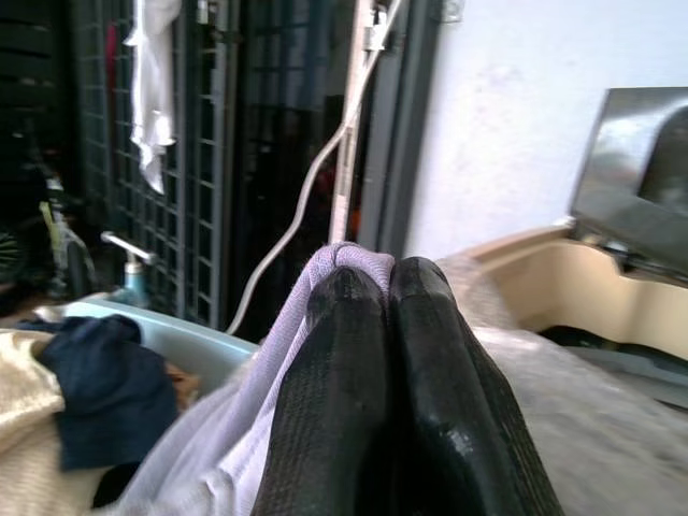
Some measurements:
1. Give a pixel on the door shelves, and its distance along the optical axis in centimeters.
I can't find the door shelves in this picture.
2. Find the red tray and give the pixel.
I can't find the red tray in this picture.
